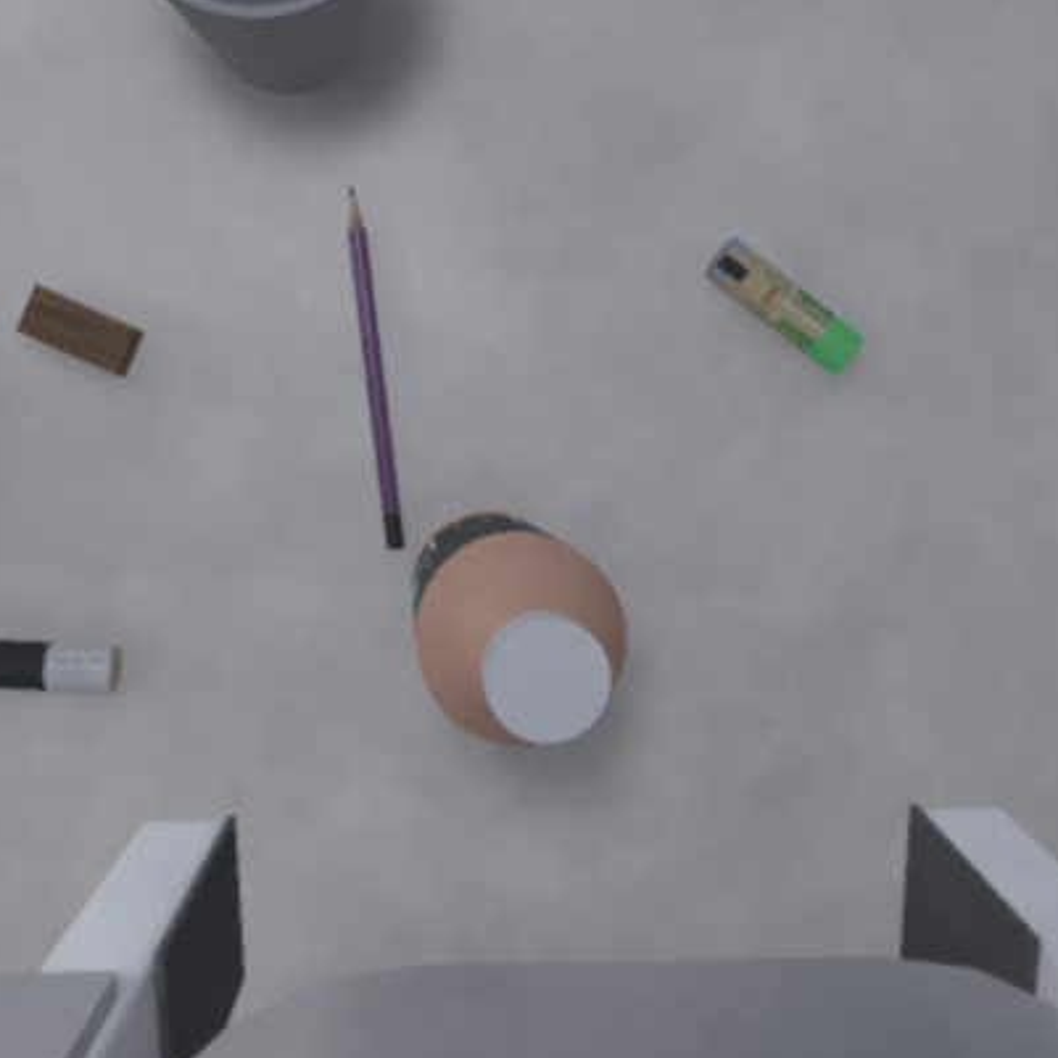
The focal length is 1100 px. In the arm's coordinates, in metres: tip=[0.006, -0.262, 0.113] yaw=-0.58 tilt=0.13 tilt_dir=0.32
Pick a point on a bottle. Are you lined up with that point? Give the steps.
Bottle: pixel (526, 655)
Going straight down, the gripper lands at: (488, 677)
Gap right in the picture ≈ 0.010 m
Gap up in the picture ≈ 0.005 m
Picture right, in the arm's axes = (cos(yaw), sin(yaw)) = (cos(-0.58), sin(-0.58)) = (0.836, -0.548)
Picture up, in the arm's axes = (-sin(yaw), cos(yaw)) = (0.548, 0.836)
Move = gap right × picture right + gap up × picture up = 0.010 × (0.836, -0.548) + 0.005 × (0.548, 0.836) = (0.011, -0.001) m
Goal = tip + move = (0.006, -0.262) + (0.011, -0.001) = (0.017, -0.263) m
Length of the move = √(0.011² + (-0.001)²) = 0.011 m
Lined up (within 0.02 m)? 0.011 < 0.02, so yes
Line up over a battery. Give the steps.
Battery: pixel (25, 666)
Going straight down, the gripper lands at: (488, 677)
Gap right in the picture ≈ -0.157 m
Gap up in the picture ≈ -0.024 m
Picture right, in the arm's axes = (cos(yaw), sin(yaw)) = (cos(-0.58), sin(-0.58)) = (0.836, -0.548)
Picture up, in the arm's axes = (-sin(yaw), cos(yaw)) = (0.548, 0.836)
Move = gap right × picture right + gap up × picture up = -0.157 × (0.836, -0.548) + (-0.024) × (0.548, 0.836) = (-0.144, 0.066) m
Goal = tip + move = (0.006, -0.262) + (-0.144, 0.066) = (-0.138, -0.196) m
Length of the move = √((-0.144)² + 0.066²) = 0.158 m
Lined up before moving (within 0.02 m)? 0.158 ≥ 0.02, so no
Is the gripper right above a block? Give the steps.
Block: pixel (80, 331)
Going straight down, the gripper lands at: (488, 677)
Gap right in the picture ≈ -0.134 m
Gap up in the picture ≈ 0.099 m
Picture right, in the arm's axes = (cos(yaw), sin(yaw)) = (cos(-0.58), sin(-0.58)) = (0.836, -0.548)
Picture up, in the arm's axes = (-sin(yaw), cos(yaw)) = (0.548, 0.836)
Move = gap right × picture right + gap up × picture up = -0.134 × (0.836, -0.548) + 0.099 × (0.548, 0.836) = (-0.058, 0.156) m
Goal = tip + move = (0.006, -0.262) + (-0.058, 0.156) = (-0.052, -0.106) m
Length of the move = √((-0.058)² + 0.156²) = 0.166 m
Lined up (within 0.02 m)? 0.166 ≥ 0.02, so no
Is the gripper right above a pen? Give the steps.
Pen: pixel (375, 375)
Going straight down, the gripper lands at: (488, 677)
Gap right in the picture ≈ -0.027 m
Gap up in the picture ≈ 0.081 m
Picture right, in the arm's axes = (cos(yaw), sin(yaw)) = (cos(-0.58), sin(-0.58)) = (0.836, -0.548)
Picture up, in the arm's axes = (-sin(yaw), cos(yaw)) = (0.548, 0.836)
Move = gap right × picture right + gap up × picture up = -0.027 × (0.836, -0.548) + 0.081 × (0.548, 0.836) = (0.022, 0.083) m
Goal = tip + move = (0.006, -0.262) + (0.022, 0.083) = (0.028, -0.179) m
Length of the move = √(0.022² + 0.083²) = 0.086 m
Lined up (within 0.02 m)? 0.086 ≥ 0.02, so no
